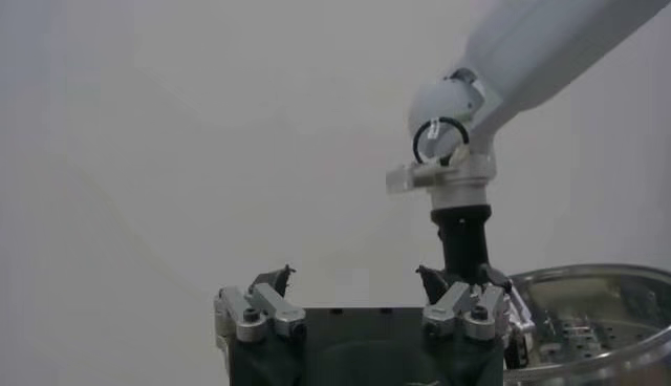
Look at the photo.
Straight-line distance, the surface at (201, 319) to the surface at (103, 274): 20 cm.
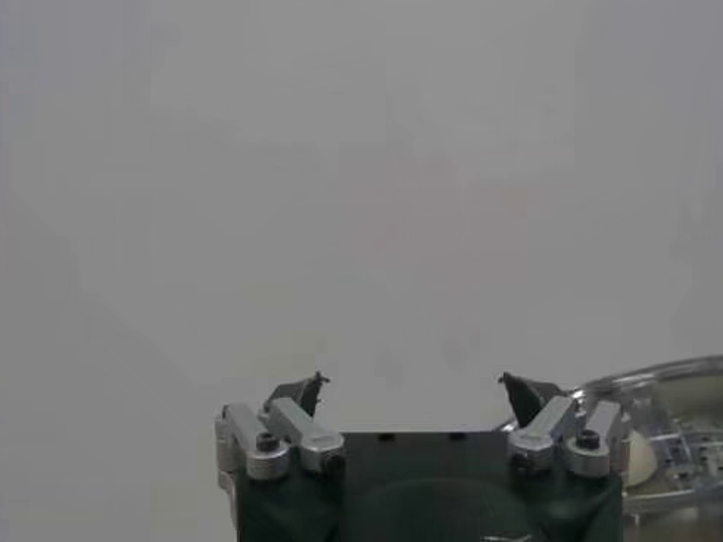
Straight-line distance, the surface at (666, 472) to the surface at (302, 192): 52 cm.
